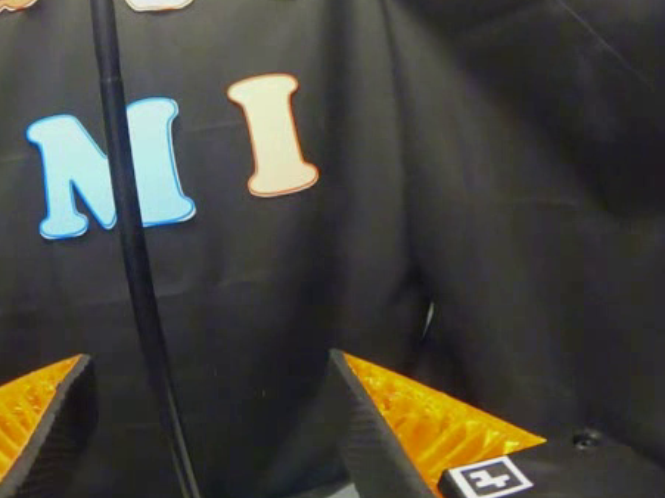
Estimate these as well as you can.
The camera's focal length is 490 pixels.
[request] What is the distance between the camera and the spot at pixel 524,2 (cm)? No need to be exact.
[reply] roughly 57 cm
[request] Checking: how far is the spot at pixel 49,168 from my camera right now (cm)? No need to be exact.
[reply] roughly 80 cm
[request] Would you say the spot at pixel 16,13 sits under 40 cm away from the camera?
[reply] no
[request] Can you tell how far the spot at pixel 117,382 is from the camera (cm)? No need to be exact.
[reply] roughly 89 cm
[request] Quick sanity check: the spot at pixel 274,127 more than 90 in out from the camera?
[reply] no
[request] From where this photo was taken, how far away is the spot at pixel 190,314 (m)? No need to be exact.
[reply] roughly 0.94 m
